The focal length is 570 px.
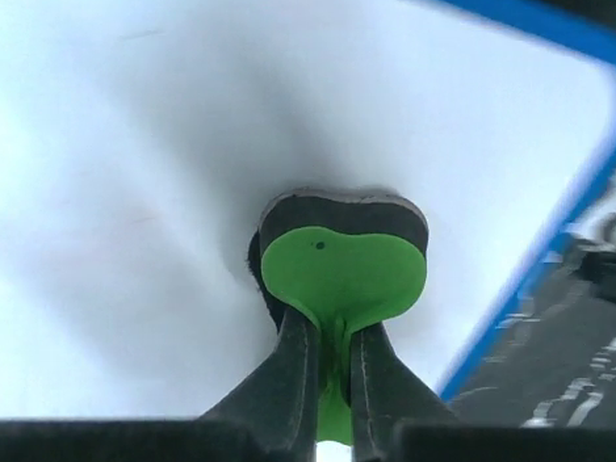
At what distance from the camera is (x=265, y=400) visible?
0.09m

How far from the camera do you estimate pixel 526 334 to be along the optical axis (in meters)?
0.22

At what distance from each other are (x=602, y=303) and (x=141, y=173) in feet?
0.59

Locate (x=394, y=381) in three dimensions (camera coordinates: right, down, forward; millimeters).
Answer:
(14, 25, 93)

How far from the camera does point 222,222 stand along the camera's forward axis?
0.482 feet

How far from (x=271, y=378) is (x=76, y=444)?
2.47 inches

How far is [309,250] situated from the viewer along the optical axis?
11.7 cm

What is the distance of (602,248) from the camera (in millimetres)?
212

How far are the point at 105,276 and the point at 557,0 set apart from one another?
6.75 inches

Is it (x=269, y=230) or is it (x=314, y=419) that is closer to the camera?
(x=314, y=419)

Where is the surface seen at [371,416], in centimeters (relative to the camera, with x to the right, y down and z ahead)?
(0.9, 2.6, 7.9)

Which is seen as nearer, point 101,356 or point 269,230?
point 269,230

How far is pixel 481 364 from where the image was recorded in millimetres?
223

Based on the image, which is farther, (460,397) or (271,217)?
(460,397)

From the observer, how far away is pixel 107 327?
16.6cm

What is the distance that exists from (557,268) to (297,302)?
135 millimetres

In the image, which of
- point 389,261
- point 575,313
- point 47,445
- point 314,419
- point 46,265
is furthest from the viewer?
point 575,313

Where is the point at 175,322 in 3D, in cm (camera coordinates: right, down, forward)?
(-3.7, 2.6, 16.4)

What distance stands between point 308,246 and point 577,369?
163 millimetres

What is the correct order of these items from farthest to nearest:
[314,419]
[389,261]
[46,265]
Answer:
[46,265], [389,261], [314,419]

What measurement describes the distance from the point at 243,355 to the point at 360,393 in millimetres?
86

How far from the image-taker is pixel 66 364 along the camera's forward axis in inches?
6.80

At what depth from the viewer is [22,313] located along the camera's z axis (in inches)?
6.34
